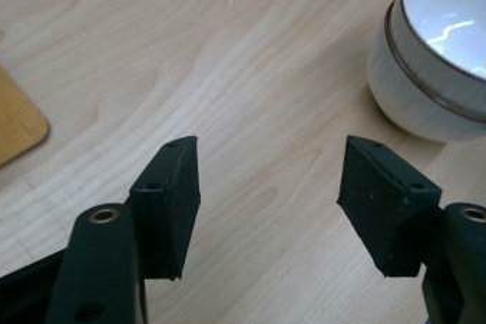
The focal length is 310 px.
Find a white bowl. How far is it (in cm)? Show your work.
Pixel: (426, 118)
Edge pixels: (371, 47), (478, 137)
Apparent span = √((478 − 371)² + (137 − 47)²) = 140 px
Actual span ≈ 9.3 cm
Distance = focal length × actual span ÷ apparent span = 310 × 9.3 ÷ 140 = 20.6 cm
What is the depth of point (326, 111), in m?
0.25
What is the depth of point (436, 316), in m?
0.07
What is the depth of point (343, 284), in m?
0.20
